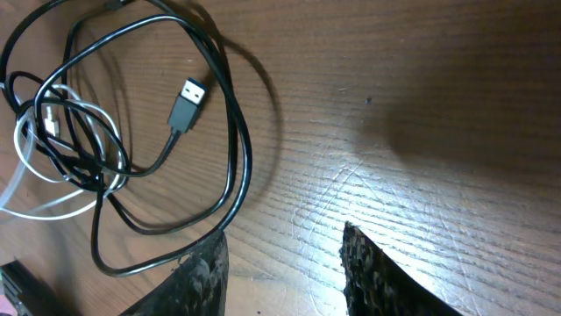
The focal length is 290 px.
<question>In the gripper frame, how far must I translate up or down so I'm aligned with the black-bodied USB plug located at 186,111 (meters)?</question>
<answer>0.024 m up.</answer>
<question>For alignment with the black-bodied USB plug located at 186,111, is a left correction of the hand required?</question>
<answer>Yes.</answer>
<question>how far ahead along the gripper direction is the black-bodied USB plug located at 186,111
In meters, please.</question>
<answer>0.097 m.</answer>
